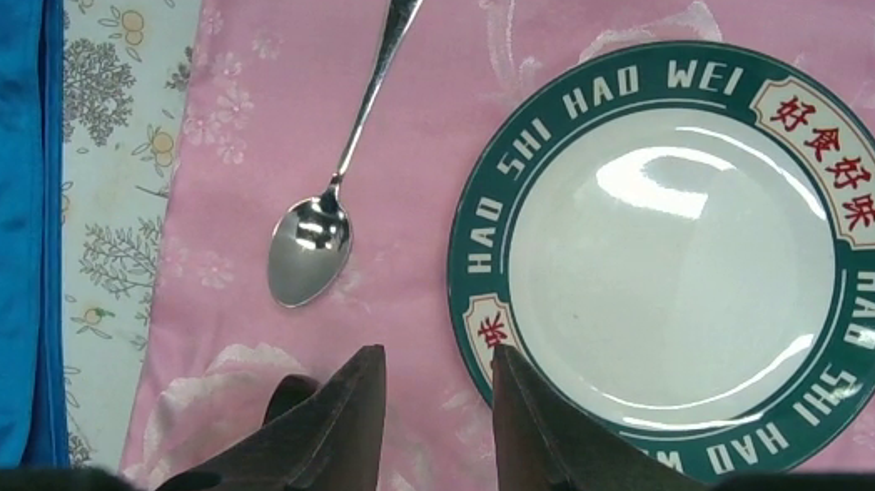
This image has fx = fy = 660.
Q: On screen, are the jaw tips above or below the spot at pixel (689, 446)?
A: In the photo, the jaw tips are above the spot at pixel (689, 446).
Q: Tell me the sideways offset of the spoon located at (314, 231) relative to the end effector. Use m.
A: Probably 0.058 metres to the left.
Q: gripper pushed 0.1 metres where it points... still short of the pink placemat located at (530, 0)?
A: Yes
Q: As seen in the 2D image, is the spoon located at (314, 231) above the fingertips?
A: Yes.
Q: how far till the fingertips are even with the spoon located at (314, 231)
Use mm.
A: 129 millimetres from the fingertips.
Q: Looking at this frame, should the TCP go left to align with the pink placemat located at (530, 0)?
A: No
